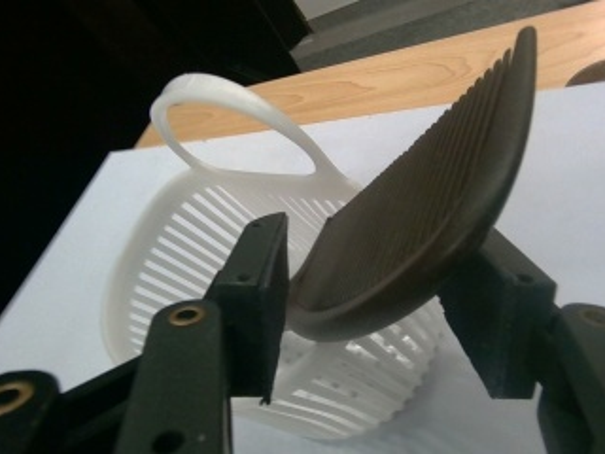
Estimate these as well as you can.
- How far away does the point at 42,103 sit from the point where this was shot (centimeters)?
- Roughly 111.2 cm from the viewpoint.
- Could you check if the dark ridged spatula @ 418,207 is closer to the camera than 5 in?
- Yes
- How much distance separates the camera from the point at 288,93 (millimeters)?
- Somewhere near 430 mm.
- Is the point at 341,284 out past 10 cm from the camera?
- No
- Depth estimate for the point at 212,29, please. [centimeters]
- It's 134.0 cm away.
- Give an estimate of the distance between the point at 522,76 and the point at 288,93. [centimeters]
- approx 38.8 cm
